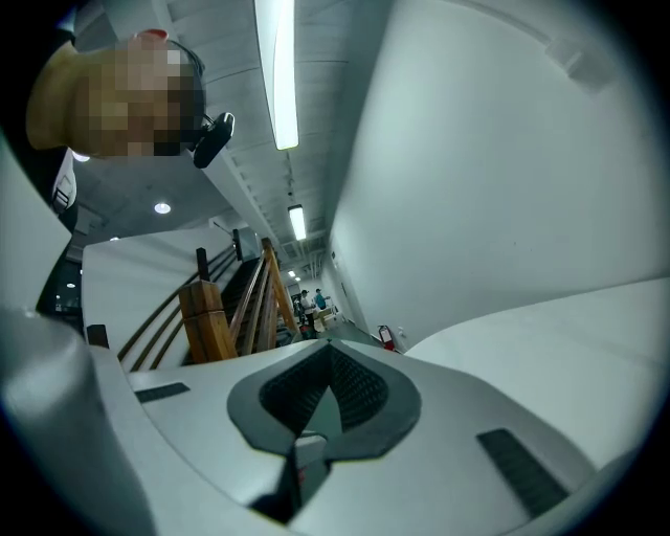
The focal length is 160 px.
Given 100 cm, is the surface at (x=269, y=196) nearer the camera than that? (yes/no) No.
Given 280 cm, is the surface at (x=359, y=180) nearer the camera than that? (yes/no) Yes.
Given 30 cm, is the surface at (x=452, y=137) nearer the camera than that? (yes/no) No.
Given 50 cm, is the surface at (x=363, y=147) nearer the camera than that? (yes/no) No.
